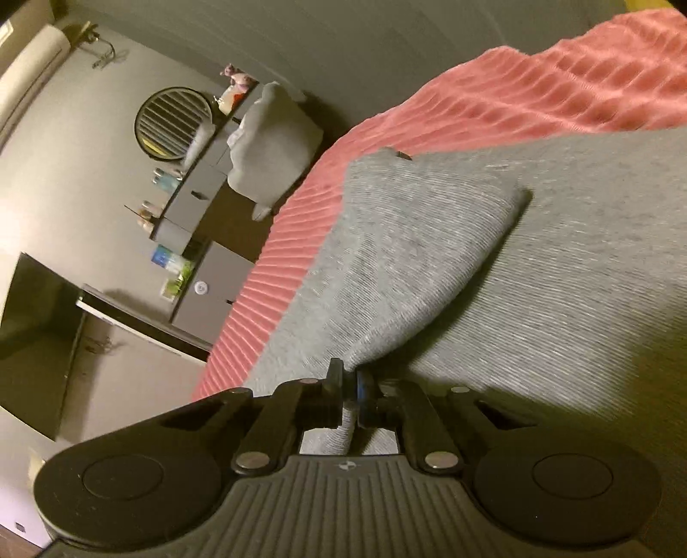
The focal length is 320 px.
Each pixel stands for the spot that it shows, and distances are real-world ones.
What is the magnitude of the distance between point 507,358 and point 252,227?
1477mm

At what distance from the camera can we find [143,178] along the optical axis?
1443 mm

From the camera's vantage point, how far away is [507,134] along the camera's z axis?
17.4 cm

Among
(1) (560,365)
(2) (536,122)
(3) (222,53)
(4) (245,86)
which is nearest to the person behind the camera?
(1) (560,365)

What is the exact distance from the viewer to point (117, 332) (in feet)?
4.931

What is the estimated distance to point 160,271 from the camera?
1.538m

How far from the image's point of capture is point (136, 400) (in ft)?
5.126

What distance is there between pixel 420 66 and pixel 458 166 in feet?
3.122

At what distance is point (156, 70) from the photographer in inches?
53.87

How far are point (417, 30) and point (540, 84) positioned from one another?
833mm

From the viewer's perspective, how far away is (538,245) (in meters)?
0.120

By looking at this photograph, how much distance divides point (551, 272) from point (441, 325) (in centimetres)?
5.4

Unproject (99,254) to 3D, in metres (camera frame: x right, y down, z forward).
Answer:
(-1.330, -0.196, 1.371)

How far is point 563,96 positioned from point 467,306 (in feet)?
0.500

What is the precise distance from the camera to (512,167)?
148 millimetres

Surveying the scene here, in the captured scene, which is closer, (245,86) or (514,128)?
(514,128)

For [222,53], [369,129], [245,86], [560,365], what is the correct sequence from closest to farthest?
[560,365]
[369,129]
[222,53]
[245,86]

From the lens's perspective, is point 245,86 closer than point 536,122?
No

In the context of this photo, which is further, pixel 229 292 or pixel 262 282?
pixel 229 292

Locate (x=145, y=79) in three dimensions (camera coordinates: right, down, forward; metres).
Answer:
(-1.199, -1.269, 1.350)

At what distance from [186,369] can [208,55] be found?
69.09 inches

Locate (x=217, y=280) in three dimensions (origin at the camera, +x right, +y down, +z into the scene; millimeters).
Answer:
(-567, -45, 1357)

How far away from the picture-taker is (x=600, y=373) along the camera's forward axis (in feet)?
0.261
